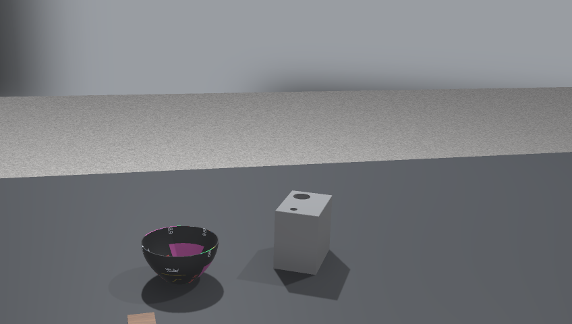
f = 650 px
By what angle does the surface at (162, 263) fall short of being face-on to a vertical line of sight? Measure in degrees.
75 deg
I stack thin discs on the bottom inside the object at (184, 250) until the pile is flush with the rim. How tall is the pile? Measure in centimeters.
4.0 centimeters
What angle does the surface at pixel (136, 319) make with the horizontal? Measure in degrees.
0 deg
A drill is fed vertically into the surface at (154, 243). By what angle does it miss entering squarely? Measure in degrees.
70 deg
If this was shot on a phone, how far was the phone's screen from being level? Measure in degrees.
73 deg
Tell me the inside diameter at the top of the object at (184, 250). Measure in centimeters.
8.8 centimeters
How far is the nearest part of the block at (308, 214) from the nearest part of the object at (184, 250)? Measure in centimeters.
6.9 centimeters
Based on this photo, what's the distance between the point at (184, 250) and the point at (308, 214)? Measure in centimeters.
16.3 centimeters
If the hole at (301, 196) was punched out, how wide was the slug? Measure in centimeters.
2.2 centimeters
